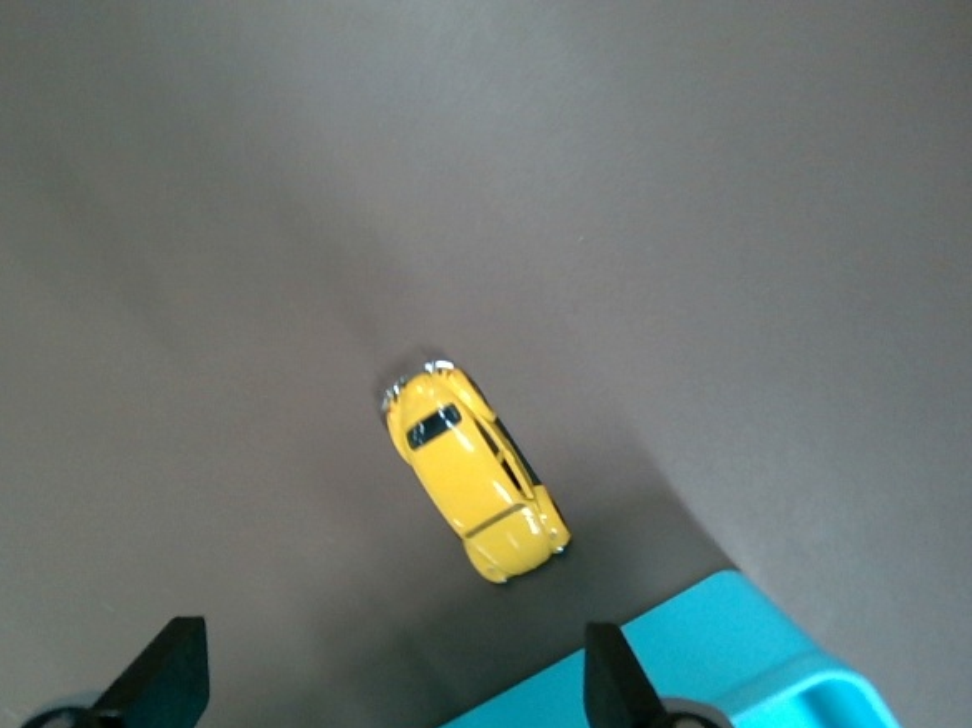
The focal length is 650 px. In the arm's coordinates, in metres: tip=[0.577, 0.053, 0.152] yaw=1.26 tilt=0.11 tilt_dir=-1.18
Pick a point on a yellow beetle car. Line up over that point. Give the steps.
Yellow beetle car: at (446, 431)
Where the gripper would land: (440, 483)
Offset right in the image ~ 0.002 m
Offset up in the image ~ 0.024 m
Image right, in the arm's axes = (cos(yaw), sin(yaw)) = (cos(1.26), sin(1.26)) = (0.306, 0.952)
Image up, in the arm's axes = (-sin(yaw), cos(yaw)) = (-0.952, 0.306)
Move = offset right * image right + offset up * image up = 0.002 * (0.306, 0.952) + 0.024 * (-0.952, 0.306) = (-0.022, 0.009) m
Goal = tip + move = (0.577, 0.053) + (-0.022, 0.009) = (0.555, 0.062) m
Length of the move = sqrt((-0.022)**2 + 0.009**2) = 0.024 m
Already lined up (within 0.02 m)? 0.024 >= 0.02, so no
